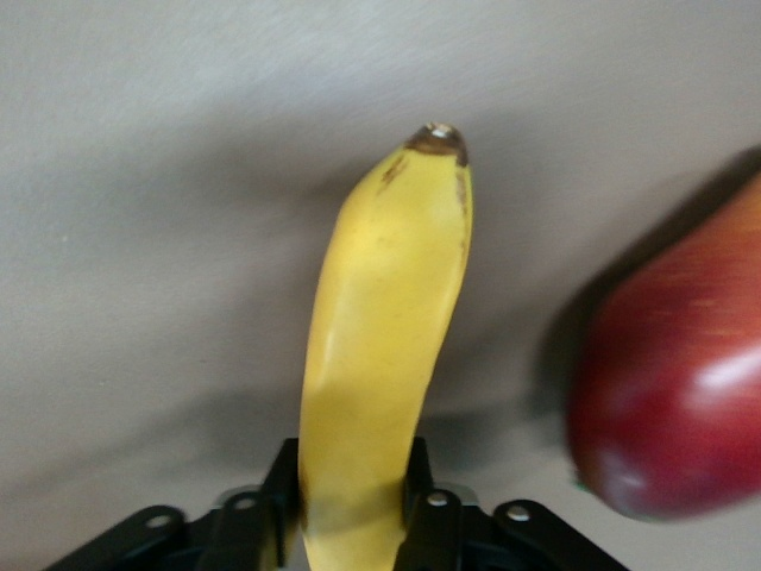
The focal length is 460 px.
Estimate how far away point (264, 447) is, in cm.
16.2
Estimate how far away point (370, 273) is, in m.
0.10
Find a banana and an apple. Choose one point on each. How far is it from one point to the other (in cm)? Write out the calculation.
Banana: at (395, 262), depth ≈ 10.3 cm
Apple: at (664, 411), depth ≈ 11.4 cm
Offset across the image ≈ 7.6 cm
Depth offset = 11.4 - 10.3 = 1.1 cm
Total distance = √(offset across the image² + depth offset²) = √(7.6² + 1.1²) = 7.7 cm
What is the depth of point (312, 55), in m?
0.12
